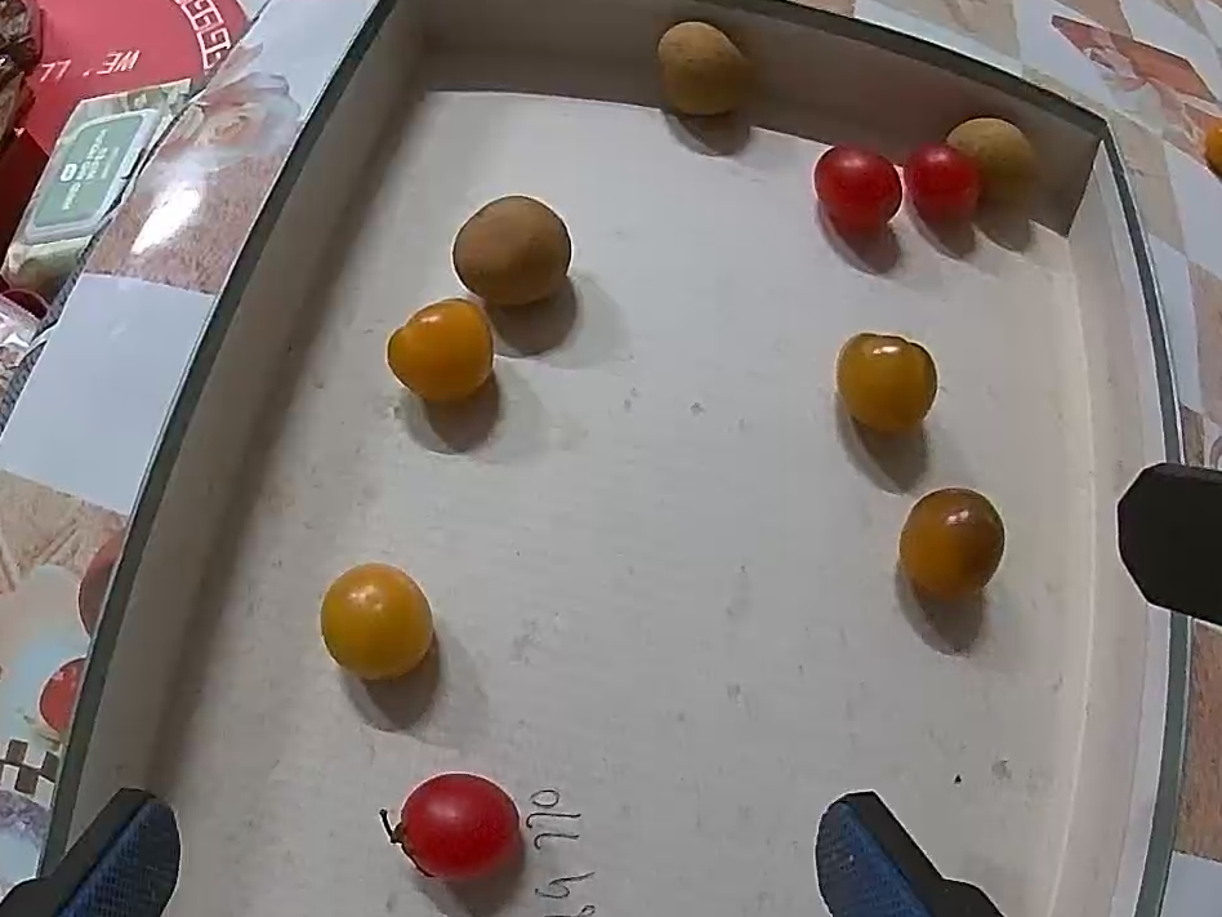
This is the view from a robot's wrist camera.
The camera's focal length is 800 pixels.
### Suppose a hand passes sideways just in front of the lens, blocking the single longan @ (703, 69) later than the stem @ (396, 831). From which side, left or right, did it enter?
left

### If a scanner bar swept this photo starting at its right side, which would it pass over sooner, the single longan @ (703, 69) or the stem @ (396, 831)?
the single longan

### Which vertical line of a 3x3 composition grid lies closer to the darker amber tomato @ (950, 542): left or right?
right

